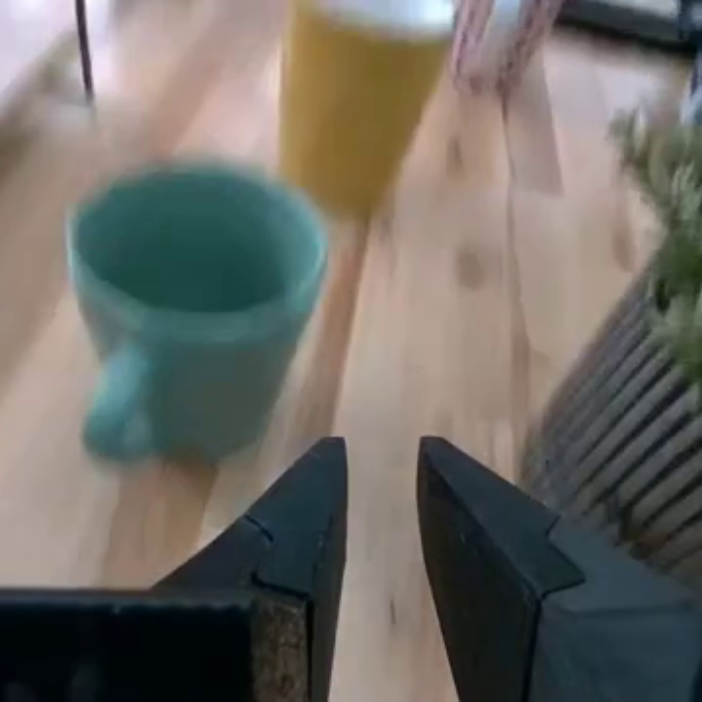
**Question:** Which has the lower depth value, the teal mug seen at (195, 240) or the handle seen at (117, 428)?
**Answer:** the handle

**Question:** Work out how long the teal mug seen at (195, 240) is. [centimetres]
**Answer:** 11.6 centimetres

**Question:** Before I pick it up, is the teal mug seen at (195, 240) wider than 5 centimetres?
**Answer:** yes

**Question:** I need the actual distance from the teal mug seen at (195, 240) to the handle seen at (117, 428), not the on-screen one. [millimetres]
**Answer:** 96 millimetres

